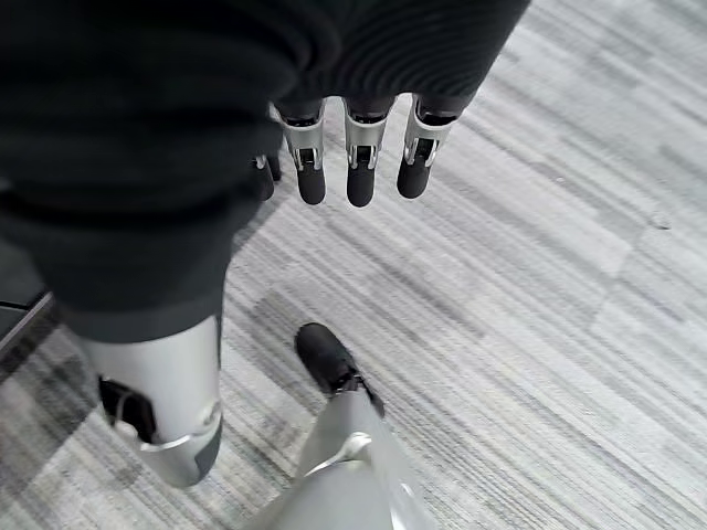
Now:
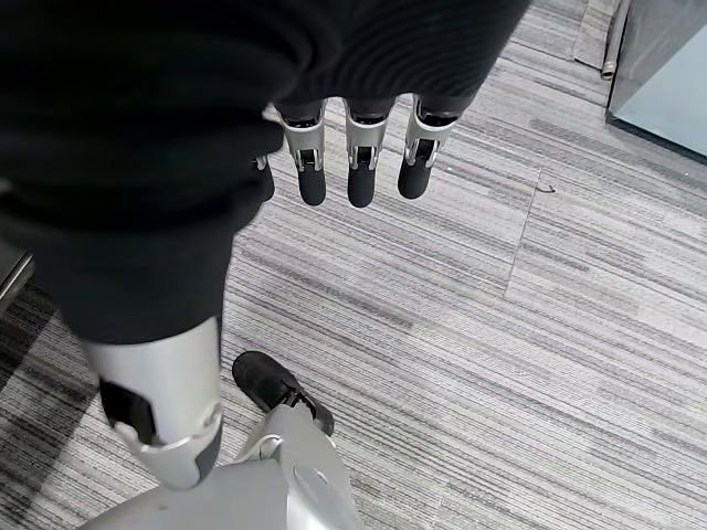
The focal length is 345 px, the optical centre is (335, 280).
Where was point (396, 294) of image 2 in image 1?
[473, 300]
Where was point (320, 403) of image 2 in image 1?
[375, 391]
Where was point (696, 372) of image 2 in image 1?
out of view
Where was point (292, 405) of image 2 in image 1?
[355, 389]
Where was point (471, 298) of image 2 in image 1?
[551, 322]
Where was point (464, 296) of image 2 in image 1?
[545, 318]
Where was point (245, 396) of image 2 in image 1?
[307, 369]
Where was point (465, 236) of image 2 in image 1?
[560, 256]
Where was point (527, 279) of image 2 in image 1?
[616, 316]
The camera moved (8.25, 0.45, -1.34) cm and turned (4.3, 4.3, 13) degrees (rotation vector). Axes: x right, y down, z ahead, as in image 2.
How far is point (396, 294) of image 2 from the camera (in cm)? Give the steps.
In image 1: (473, 300)
Lens distortion: small
Without the rotation = (473, 300) rotated by (-4.3, -4.3, -13) degrees = (448, 297)
Parallax in x = 448 - 396 = 52 px
Pixels from centre = 448 - 335 = 113 px
Depth = (focal length * move right - pixels from centre * move ahead) / parallax = (345 * 8.25 - 113 * (-1.34)) / 52 = (2846.25 - (-151.42)) / 52 = 2997.67 / 52 = 57.6 cm
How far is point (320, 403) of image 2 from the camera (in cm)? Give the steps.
In image 1: (375, 391)
Lens distortion: small
Without the rotation = (375, 391) rotated by (-4.3, -4.3, -13) degrees = (377, 410)
Parallax in x = 377 - 320 = 57 px
Pixels from centre = 377 - 335 = 42 px
Depth = (focal length * move right - pixels from centre * move ahead) / parallax = (345 * 8.25 - 42 * (-1.34)) / 57 = (2846.25 - (-56.28)) / 57 = 2902.53 / 57 = 50.9 cm
